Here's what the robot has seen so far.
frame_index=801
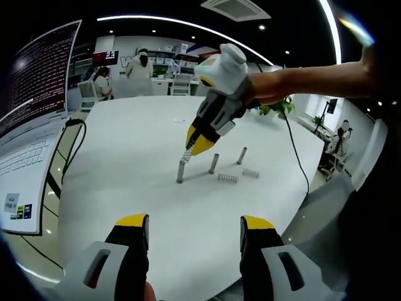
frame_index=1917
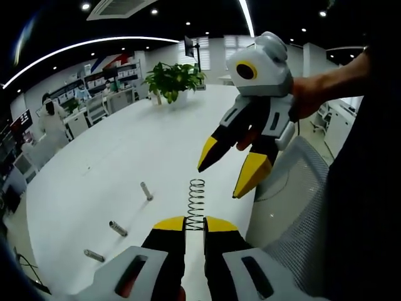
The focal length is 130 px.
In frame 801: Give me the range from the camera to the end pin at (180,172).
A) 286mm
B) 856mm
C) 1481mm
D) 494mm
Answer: A)
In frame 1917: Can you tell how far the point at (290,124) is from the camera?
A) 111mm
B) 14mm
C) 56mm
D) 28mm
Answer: A)
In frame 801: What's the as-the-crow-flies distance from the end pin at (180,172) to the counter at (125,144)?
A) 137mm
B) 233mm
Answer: B)
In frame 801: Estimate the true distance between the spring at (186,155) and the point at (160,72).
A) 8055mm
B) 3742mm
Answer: B)
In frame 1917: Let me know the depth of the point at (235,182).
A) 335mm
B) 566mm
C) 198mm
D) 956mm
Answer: A)
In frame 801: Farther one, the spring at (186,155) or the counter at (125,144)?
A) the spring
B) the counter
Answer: B)
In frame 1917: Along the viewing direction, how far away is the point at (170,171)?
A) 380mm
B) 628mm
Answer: A)
